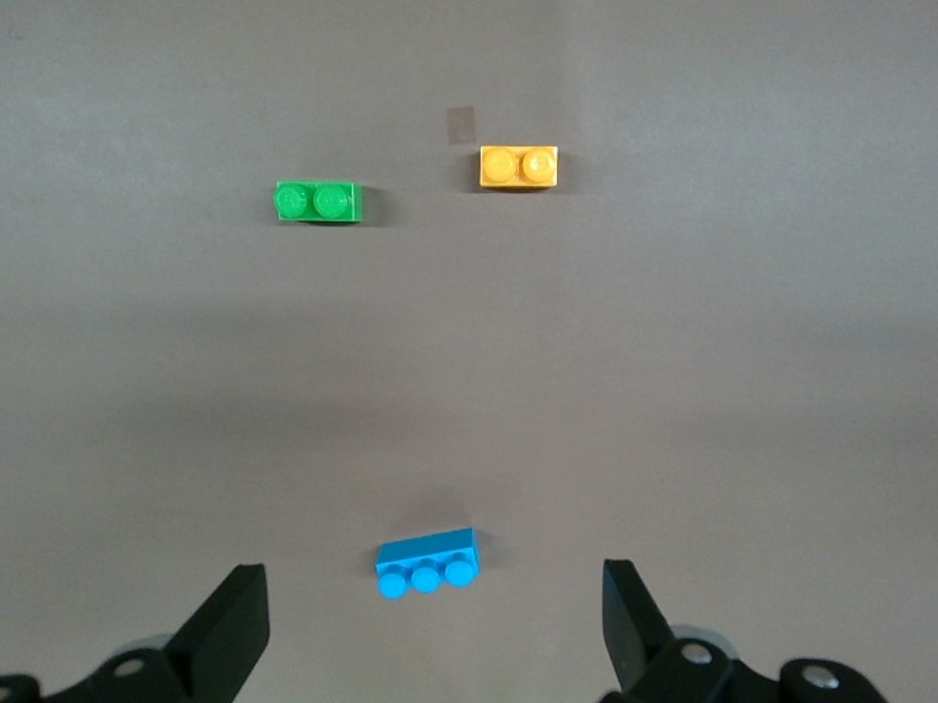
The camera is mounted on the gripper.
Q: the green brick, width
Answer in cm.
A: 3.1
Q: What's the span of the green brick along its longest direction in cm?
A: 6.8
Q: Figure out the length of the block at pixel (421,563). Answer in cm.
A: 9.7
